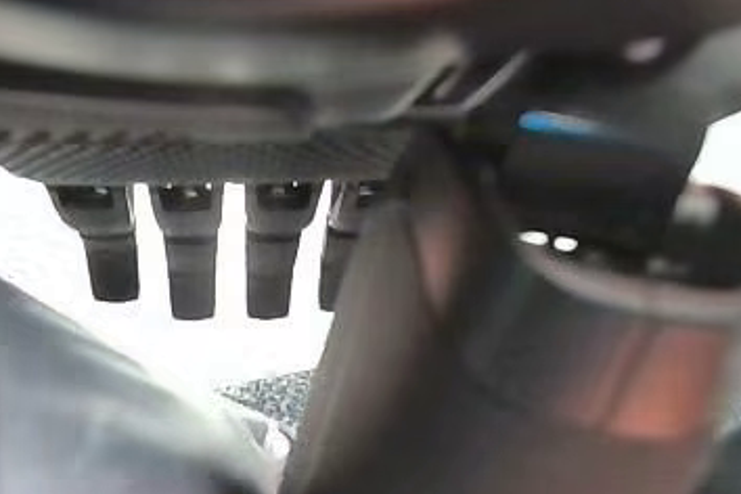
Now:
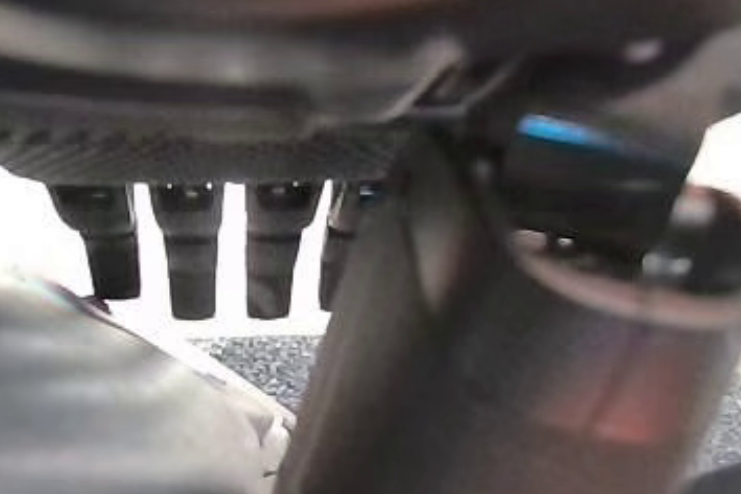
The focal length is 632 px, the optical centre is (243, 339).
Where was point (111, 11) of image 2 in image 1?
on the gripper
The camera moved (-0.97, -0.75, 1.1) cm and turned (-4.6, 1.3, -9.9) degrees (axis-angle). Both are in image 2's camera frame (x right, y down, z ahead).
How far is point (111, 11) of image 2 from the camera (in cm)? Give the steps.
Same point in image 1: it moves with the camera, so can't triangulate
Estimated depth ≈ 5.4 cm
